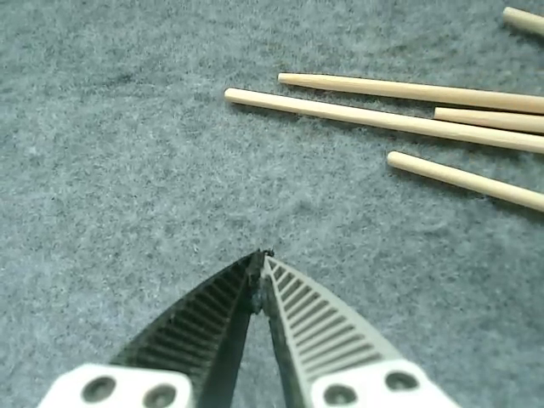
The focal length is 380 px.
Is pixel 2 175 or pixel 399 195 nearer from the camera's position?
pixel 399 195

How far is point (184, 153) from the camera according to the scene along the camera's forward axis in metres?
0.170

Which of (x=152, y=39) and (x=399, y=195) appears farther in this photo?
(x=152, y=39)

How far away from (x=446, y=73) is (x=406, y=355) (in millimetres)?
107

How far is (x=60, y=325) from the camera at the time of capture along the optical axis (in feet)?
0.558

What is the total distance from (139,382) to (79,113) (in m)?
0.154

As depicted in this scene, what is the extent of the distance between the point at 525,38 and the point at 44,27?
8.87 inches

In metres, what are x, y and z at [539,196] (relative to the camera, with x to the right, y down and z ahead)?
(0.091, -0.003, 0.131)

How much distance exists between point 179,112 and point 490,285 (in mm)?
142

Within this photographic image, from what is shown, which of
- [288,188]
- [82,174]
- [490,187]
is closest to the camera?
[490,187]

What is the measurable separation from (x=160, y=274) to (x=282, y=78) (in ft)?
0.322

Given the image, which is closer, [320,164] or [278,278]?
[278,278]

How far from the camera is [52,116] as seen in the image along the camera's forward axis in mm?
190

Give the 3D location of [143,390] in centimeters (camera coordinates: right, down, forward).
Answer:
(-2.4, 3.4, 7.1)

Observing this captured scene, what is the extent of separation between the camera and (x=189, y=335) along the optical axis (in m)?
0.091

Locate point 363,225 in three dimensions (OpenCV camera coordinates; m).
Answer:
(0.035, 0.008, 0.147)

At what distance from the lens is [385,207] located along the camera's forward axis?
5.74 inches

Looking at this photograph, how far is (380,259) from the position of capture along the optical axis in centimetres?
14.3

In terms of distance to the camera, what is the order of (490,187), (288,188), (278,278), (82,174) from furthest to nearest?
(82,174)
(288,188)
(490,187)
(278,278)

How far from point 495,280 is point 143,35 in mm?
184

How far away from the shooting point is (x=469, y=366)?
131 mm

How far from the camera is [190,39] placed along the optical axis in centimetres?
17.9

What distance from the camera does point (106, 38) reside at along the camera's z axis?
7.51 inches
